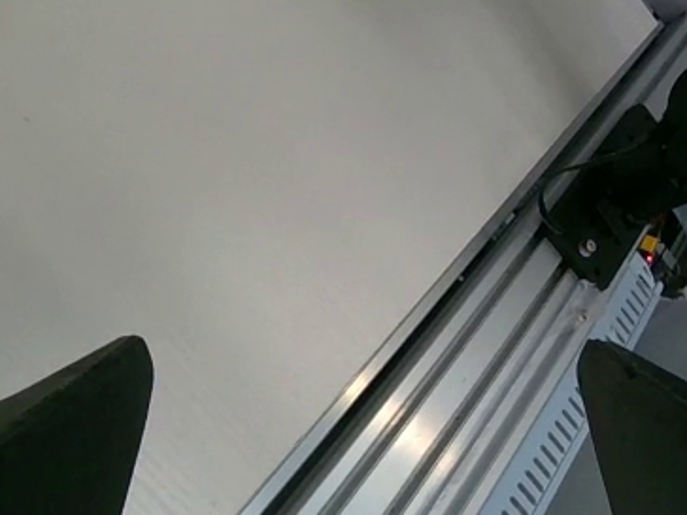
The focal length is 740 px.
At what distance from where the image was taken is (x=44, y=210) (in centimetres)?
36.1

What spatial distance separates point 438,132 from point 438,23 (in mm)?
96

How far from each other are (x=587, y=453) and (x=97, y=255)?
0.342m

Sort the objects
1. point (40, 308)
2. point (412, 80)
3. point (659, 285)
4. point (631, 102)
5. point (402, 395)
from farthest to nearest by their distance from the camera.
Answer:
point (631, 102), point (659, 285), point (412, 80), point (402, 395), point (40, 308)

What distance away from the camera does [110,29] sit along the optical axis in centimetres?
40.8

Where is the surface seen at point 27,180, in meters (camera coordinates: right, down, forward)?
(-0.152, -0.037, 0.361)

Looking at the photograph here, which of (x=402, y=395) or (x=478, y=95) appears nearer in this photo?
(x=402, y=395)

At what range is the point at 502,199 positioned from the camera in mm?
528

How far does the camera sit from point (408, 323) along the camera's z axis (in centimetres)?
45.2

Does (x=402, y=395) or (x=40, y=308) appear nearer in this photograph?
(x=40, y=308)

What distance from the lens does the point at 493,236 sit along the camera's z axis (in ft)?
1.687

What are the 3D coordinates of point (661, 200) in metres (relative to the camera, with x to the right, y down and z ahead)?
(0.239, -0.043, 0.540)

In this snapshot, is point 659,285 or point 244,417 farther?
point 659,285

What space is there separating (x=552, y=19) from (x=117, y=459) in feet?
1.957

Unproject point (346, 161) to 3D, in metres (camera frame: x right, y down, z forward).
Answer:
(0.002, -0.061, 0.465)

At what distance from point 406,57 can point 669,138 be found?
0.195 metres

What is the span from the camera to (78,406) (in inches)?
4.44

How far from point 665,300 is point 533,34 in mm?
246

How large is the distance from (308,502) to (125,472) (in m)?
0.266

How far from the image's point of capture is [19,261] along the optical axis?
1.142 feet

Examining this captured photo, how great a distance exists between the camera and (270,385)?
39.3cm

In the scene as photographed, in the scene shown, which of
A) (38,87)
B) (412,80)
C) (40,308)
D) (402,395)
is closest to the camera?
(40,308)

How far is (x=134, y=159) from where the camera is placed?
15.47 inches
